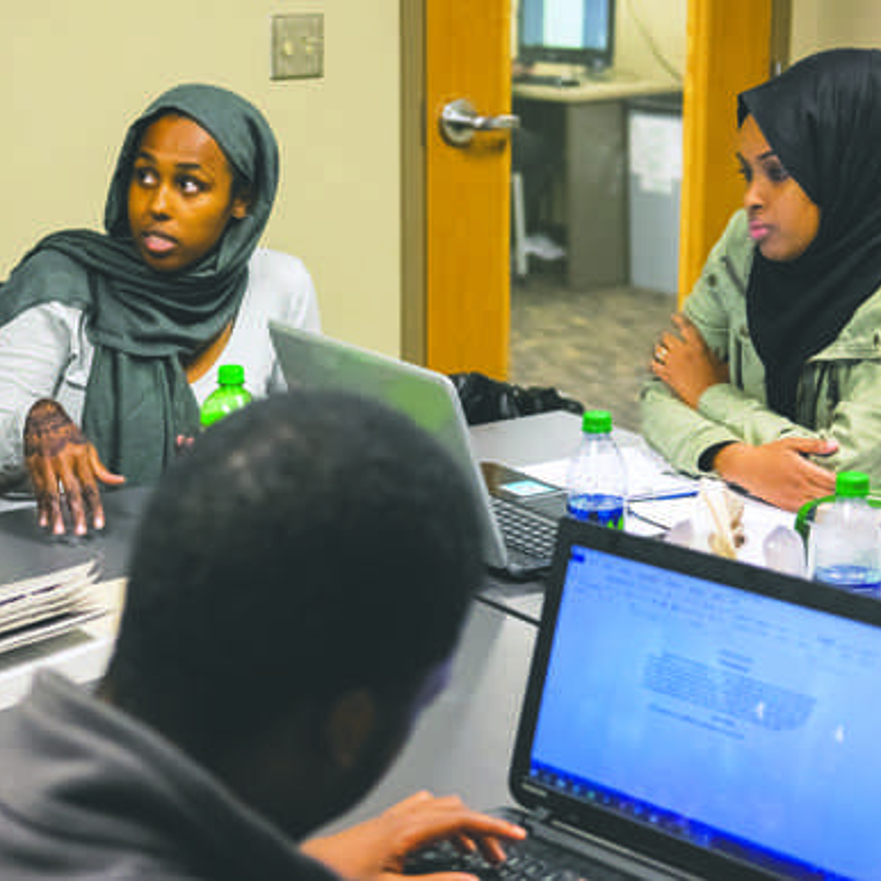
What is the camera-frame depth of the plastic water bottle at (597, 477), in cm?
200.2
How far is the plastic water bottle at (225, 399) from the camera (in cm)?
224.0
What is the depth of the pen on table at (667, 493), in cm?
206.6
